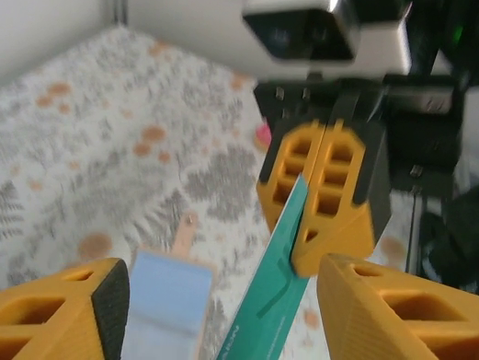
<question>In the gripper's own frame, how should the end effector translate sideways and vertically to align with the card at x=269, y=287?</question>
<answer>right: 1.9 cm, then down: 4.1 cm</answer>
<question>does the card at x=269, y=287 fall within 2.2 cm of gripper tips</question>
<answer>no</answer>
